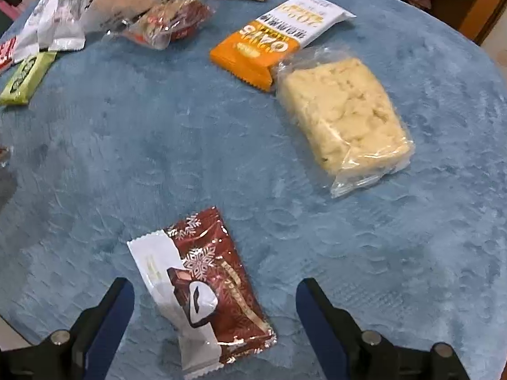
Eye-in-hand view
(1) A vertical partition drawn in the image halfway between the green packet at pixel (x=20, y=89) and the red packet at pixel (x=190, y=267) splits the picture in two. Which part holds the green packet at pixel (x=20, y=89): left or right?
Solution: left
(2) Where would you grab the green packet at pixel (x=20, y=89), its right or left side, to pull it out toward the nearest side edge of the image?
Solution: left
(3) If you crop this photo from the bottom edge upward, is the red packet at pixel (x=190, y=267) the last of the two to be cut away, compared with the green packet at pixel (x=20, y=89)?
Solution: no
